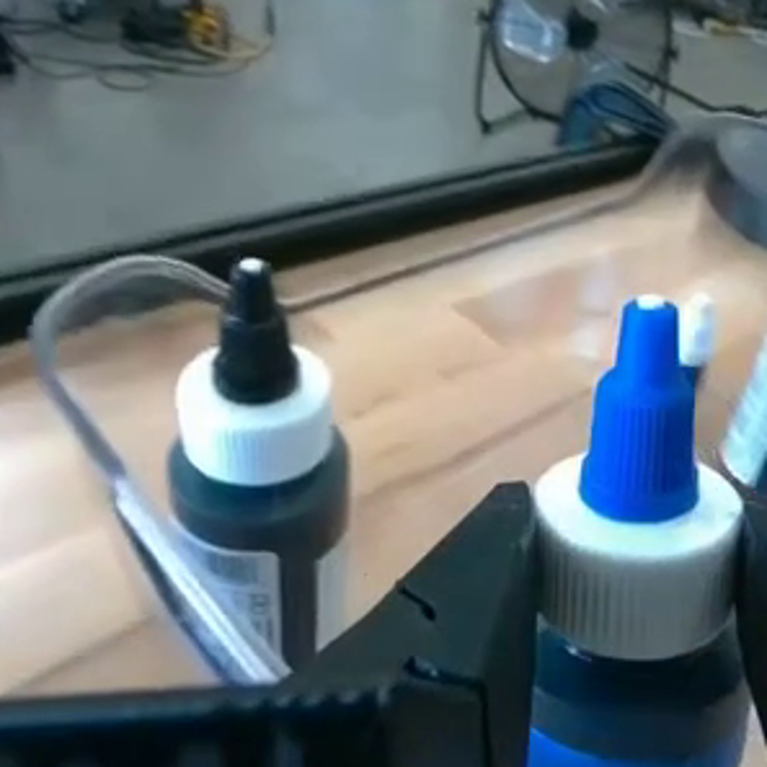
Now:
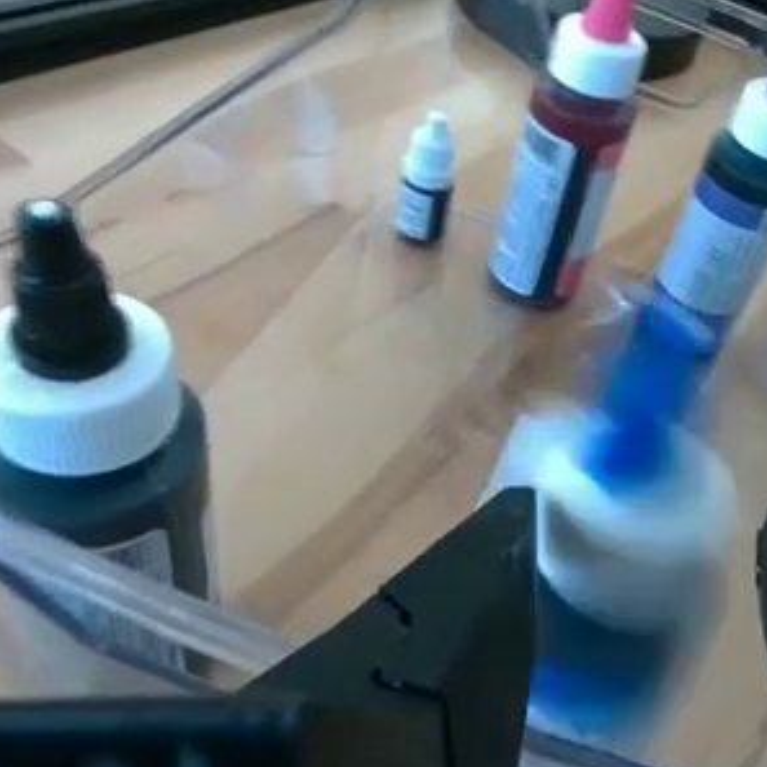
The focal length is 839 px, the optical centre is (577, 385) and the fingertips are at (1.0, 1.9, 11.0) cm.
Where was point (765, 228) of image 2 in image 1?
out of view
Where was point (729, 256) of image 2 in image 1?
out of view
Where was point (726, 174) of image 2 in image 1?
out of view
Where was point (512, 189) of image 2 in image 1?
[752, 377]
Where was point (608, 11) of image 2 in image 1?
out of view
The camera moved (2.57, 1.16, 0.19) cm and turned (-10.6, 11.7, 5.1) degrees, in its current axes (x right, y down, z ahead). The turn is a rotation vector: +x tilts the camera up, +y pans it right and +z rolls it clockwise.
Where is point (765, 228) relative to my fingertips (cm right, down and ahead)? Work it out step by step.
Same point in image 1: out of view, so can't triangulate
Estimated depth ~ 26.5 cm
Right of the camera = (x - centre x) * depth / focal length = (765 - 577) * 26.5 / 839 = 5.9 cm
Down from the camera = (y - centre y) * depth / focal length = (228 - 385) * 26.5 / 839 = -5.0 cm
From the fingertips = (right, down, depth) - fingertips = (5.9, -5.0, 26.5) - (1.0, 1.9, 11.0) = (4.9, -6.9, 15.5) cm
Between the fingers? no
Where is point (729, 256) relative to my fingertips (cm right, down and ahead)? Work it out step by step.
Same point in image 1: out of view, so can't triangulate
Estimated depth ~ 27.2 cm
Right of the camera = (x - centre x) * depth / focal length = (729 - 577) * 27.2 / 839 = 4.9 cm
Down from the camera = (y - centre y) * depth / focal length = (256 - 385) * 27.2 / 839 = -4.2 cm
From the fingertips = (right, down, depth) - fingertips = (4.9, -4.2, 27.2) - (1.0, 1.9, 11.0) = (3.9, -6.1, 16.2) cm
Between the fingers? no
